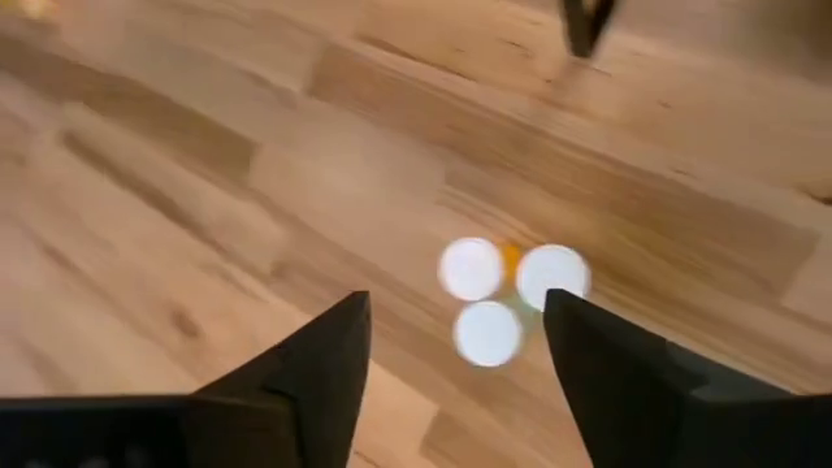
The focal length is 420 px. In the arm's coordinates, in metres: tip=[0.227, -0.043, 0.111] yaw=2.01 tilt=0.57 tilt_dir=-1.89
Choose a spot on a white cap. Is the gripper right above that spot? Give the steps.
White cap: pixel (553, 268)
Spot straight below the gripper: (518, 284)
Offset right in the image ~ 0.013 m
Offset up in the image ~ 0.006 m
Image right, in the arm's axes = (cos(yaw), sin(yaw)) = (cos(2.01), sin(2.01)) = (-0.425, 0.905)
Image up, in the arm's axes = (-sin(yaw), cos(yaw)) = (-0.905, -0.425)
Move = offset right * image right + offset up * image up = 0.013 * (-0.425, 0.905) + 0.006 * (-0.905, -0.425) = (-0.011, 0.009) m
New position = tip + move = (0.227, -0.043) + (-0.011, 0.009) = (0.216, -0.034) m
Distance to move = sqrt((-0.011)**2 + 0.009**2) = 0.014 m
Lined up (within 0.02 m)? 0.014 < 0.02, so yes
